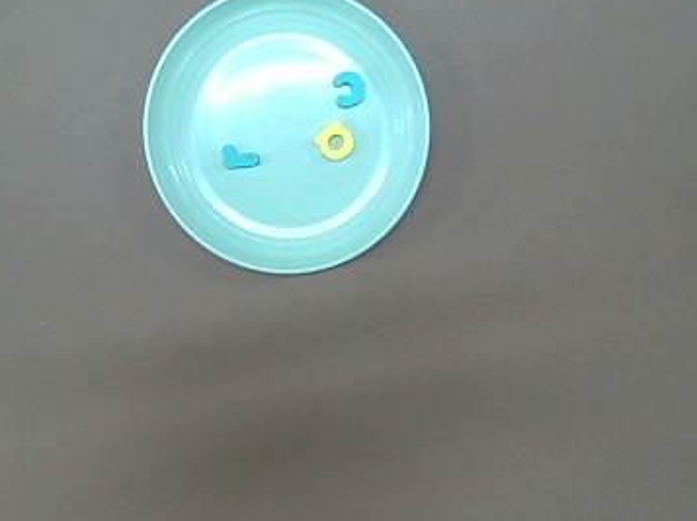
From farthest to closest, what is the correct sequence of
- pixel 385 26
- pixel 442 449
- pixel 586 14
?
pixel 442 449 > pixel 586 14 > pixel 385 26

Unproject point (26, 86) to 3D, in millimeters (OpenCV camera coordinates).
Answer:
(-229, -124, 527)

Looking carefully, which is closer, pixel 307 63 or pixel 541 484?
pixel 307 63

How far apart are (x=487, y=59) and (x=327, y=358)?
0.25 meters

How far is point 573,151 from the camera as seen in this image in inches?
22.12

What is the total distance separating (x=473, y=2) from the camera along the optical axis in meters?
0.54

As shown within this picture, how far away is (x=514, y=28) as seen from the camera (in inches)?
21.50

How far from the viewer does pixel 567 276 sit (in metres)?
0.57

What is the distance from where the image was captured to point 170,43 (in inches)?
19.96

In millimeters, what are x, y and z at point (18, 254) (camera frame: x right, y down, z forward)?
(-243, -4, 544)

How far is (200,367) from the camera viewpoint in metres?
0.56

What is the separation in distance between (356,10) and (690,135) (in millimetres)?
263

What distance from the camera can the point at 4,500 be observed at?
0.57 metres

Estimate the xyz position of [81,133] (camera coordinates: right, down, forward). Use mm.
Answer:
(-192, -91, 535)

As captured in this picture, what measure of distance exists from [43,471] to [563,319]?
0.41m

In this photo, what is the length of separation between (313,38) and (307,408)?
0.27 metres

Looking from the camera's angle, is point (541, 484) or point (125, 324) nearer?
point (125, 324)

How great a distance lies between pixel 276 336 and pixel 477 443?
17.7 cm

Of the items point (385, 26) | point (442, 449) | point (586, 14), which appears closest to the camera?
point (385, 26)

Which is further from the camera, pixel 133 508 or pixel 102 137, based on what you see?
pixel 133 508

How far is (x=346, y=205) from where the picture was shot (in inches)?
21.62

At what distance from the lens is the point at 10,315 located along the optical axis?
0.55m

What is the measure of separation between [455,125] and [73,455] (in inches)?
14.96
